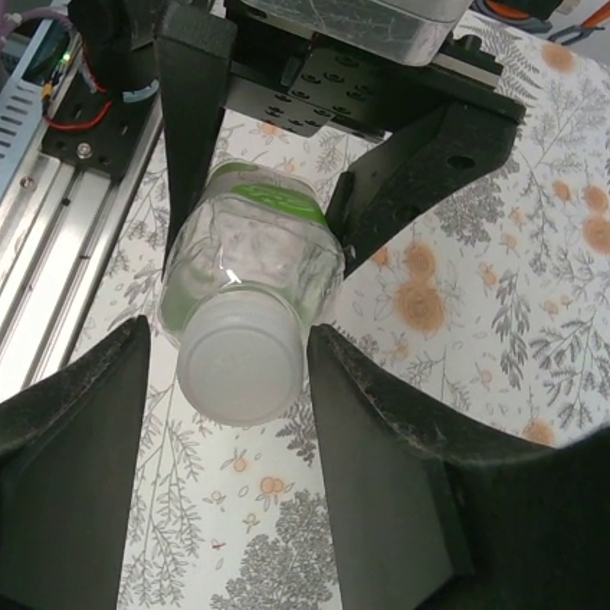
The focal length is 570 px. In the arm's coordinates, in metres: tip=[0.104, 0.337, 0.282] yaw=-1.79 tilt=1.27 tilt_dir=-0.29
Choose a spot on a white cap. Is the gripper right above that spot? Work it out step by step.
White cap: at (242, 351)
Where the gripper would land: (227, 335)
Error right in the image: about 0.002 m
Error up in the image: about -0.006 m
Image right, in the arm's axes = (cos(yaw), sin(yaw)) = (cos(-1.79), sin(-1.79)) = (-0.217, -0.976)
Image up, in the arm's axes = (-sin(yaw), cos(yaw)) = (0.976, -0.217)
Move = error right * image right + error up * image up = 0.002 * (-0.217, -0.976) + (-0.006) * (0.976, -0.217) = (-0.006, -0.001) m
Goal = tip + move = (0.104, 0.337) + (-0.006, -0.001) = (0.098, 0.336) m
Distance to move = sqrt((-0.006)^2 + (-0.001)^2) = 0.006 m
Lined up (within 0.02 m)? 0.006 < 0.02, so yes
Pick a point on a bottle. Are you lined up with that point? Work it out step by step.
Bottle: at (255, 263)
Where the gripper would land: (227, 335)
Error right in the image: about 0.009 m
Error up in the image: about 0.025 m
Image right, in the arm's axes = (cos(yaw), sin(yaw)) = (cos(-1.79), sin(-1.79)) = (-0.217, -0.976)
Image up, in the arm's axes = (-sin(yaw), cos(yaw)) = (0.976, -0.217)
Move = error right * image right + error up * image up = 0.009 * (-0.217, -0.976) + 0.025 * (0.976, -0.217) = (0.022, -0.014) m
Goal = tip + move = (0.104, 0.337) + (0.022, -0.014) = (0.126, 0.323) m
Distance to move = sqrt(0.022^2 + (-0.014)^2) = 0.026 m
Lined up (within 0.02 m)? 0.026 >= 0.02, so no
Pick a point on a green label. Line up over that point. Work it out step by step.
Green label: at (287, 200)
Where the gripper would land: (227, 335)
Error right in the image: about 0.026 m
Error up in the image: about 0.057 m
Image right, in the arm's axes = (cos(yaw), sin(yaw)) = (cos(-1.79), sin(-1.79)) = (-0.217, -0.976)
Image up, in the arm's axes = (-sin(yaw), cos(yaw)) = (0.976, -0.217)
Move = error right * image right + error up * image up = 0.026 * (-0.217, -0.976) + 0.057 * (0.976, -0.217) = (0.050, -0.038) m
Goal = tip + move = (0.104, 0.337) + (0.050, -0.038) = (0.154, 0.299) m
Distance to move = sqrt(0.050^2 + (-0.038)^2) = 0.063 m
Lined up before the move (within 0.02 m)? 0.063 >= 0.02, so no
